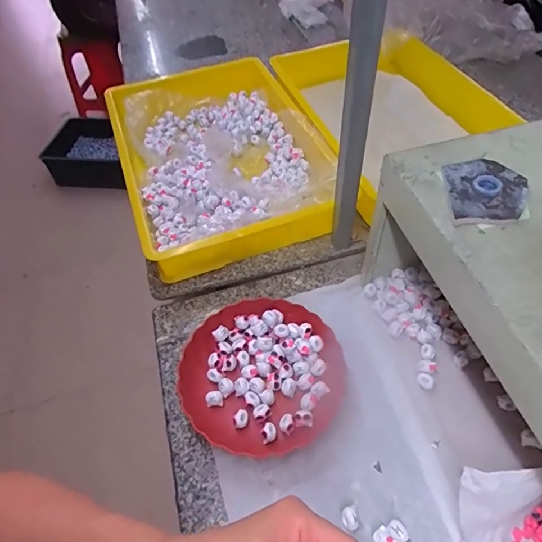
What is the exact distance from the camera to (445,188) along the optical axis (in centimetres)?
47.4

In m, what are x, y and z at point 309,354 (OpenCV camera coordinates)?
(0.061, 0.132, 0.647)

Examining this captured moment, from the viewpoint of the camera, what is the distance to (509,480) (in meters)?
0.458

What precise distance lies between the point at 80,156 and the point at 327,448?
95.46 inches

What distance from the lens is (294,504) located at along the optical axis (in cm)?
24.6

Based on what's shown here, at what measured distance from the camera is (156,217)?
2.769 ft

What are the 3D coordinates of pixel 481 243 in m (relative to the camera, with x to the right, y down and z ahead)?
(0.220, -0.029, 0.428)

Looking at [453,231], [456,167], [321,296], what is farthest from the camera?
[321,296]

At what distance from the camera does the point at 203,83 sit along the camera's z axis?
1102 mm

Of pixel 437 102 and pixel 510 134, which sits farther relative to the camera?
pixel 437 102

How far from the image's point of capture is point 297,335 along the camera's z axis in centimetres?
67.5

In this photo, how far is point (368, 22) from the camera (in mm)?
472

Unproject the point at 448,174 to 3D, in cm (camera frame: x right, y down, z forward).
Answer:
(21.2, -11.6, 48.9)

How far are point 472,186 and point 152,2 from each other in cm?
193.8

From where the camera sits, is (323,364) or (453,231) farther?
(323,364)

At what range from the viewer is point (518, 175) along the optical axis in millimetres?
481

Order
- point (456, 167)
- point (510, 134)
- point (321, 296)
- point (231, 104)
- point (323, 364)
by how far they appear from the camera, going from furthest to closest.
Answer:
point (231, 104)
point (321, 296)
point (323, 364)
point (510, 134)
point (456, 167)

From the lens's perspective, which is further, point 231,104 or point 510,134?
point 231,104

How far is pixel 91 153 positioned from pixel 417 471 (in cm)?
254.2

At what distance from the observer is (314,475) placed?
0.567 metres

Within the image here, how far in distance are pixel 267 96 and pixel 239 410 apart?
807 millimetres

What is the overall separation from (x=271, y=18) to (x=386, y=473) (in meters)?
1.482

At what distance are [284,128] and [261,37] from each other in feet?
2.026
